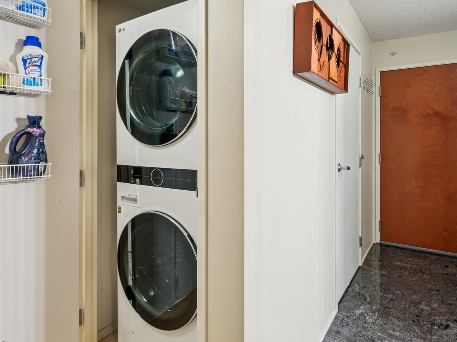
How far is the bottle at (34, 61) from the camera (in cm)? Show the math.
Edge pixels: (34, 36), (29, 86)
Real span ~ 23.6 cm
Apparent span = sqrt((34 - 29)**2 + (86 - 36)**2) = 50 px
Focal length ~ 280 px
Distance from the camera = focal length * real span / apparent span = 280 * 23.6 / 50 = 132.2 cm
